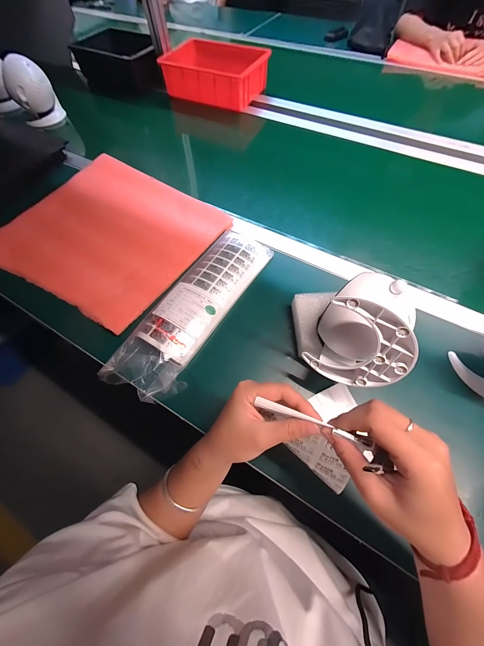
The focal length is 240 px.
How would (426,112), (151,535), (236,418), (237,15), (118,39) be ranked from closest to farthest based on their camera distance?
1. (236,418)
2. (151,535)
3. (118,39)
4. (426,112)
5. (237,15)

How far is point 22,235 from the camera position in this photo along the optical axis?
436mm

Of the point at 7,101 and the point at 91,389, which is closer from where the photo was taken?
the point at 7,101

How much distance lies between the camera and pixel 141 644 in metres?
0.159

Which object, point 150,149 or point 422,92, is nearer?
point 422,92

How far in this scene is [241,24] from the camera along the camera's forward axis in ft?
4.767

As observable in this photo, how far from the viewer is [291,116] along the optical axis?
72.7 cm

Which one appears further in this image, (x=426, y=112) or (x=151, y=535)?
(x=426, y=112)

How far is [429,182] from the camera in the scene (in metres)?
0.614

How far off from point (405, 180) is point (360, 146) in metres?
0.154

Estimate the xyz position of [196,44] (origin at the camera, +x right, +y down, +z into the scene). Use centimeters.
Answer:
(-14.6, -89.7, 76.2)

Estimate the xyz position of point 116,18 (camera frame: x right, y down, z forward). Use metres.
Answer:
(-0.673, -1.627, 1.264)

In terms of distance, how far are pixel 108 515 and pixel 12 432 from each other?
1.181 meters

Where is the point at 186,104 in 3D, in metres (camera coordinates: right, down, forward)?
(-0.183, -0.725, 0.784)

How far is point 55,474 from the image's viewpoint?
3.972 ft

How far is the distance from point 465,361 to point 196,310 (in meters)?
0.416

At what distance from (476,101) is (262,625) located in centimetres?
146.6

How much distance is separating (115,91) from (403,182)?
1.132 m

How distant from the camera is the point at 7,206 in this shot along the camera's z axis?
75.7cm

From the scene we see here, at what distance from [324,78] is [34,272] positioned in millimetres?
1359

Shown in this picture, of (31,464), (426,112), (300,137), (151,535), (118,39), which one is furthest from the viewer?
(31,464)

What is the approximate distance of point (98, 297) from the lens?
400mm

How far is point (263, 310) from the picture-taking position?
0.414 meters
